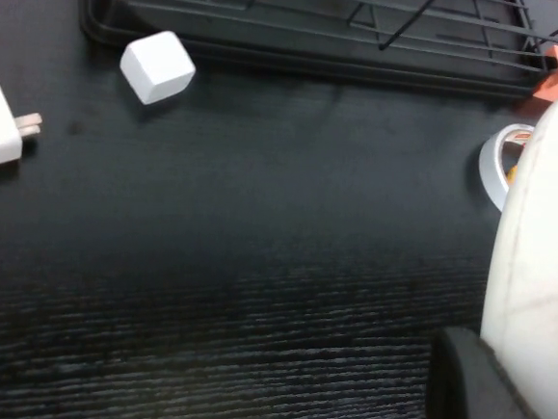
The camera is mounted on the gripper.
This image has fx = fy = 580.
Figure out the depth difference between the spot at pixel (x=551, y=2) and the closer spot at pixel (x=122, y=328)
304 millimeters.

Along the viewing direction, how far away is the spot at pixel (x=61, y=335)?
327 millimeters.

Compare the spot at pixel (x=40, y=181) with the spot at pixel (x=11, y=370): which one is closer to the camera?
The spot at pixel (x=11, y=370).

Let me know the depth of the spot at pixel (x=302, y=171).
441 millimeters.

